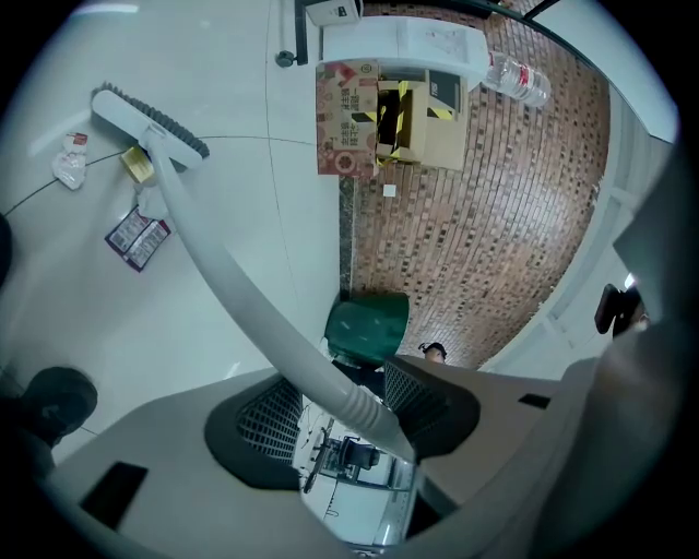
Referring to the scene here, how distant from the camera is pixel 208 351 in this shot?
0.345 meters

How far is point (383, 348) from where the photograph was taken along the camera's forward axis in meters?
1.217

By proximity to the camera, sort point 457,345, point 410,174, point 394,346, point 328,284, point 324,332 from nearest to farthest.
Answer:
point 410,174
point 394,346
point 328,284
point 324,332
point 457,345

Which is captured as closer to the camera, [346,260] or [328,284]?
[328,284]

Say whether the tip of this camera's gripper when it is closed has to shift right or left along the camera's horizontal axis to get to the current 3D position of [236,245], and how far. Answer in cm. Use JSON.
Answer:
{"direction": "left", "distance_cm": 31.2}

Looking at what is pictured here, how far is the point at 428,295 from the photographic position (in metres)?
1.595

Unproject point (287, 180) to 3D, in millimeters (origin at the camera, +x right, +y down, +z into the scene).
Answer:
(-220, -369, 582)

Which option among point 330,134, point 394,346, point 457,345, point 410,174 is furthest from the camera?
point 457,345

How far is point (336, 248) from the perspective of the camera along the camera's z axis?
4.717 feet

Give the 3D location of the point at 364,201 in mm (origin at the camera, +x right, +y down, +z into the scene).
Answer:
(162, -574, 1233)

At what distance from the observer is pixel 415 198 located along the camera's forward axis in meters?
1.114

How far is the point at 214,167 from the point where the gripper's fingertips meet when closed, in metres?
0.473

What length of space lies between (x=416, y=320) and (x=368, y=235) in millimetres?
1203

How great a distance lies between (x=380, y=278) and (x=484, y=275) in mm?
1020

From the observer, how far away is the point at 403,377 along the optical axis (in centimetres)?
7.6

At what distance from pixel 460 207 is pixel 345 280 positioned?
1238mm

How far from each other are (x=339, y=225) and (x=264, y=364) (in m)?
1.151

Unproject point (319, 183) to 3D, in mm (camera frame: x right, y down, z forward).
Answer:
(-136, -509, 858)

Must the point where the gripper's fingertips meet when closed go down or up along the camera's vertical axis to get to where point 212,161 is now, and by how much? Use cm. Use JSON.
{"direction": "up", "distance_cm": 31.8}

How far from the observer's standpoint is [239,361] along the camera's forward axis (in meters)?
0.465

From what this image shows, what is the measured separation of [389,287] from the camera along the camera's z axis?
1670 mm

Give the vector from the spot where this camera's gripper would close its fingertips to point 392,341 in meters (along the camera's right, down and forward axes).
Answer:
(0.365, 0.461, 1.071)

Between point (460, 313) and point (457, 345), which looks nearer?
point (460, 313)

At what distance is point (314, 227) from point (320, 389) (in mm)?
908

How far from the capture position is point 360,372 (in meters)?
1.391

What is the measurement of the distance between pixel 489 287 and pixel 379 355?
1287 mm

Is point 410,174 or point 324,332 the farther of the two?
point 324,332
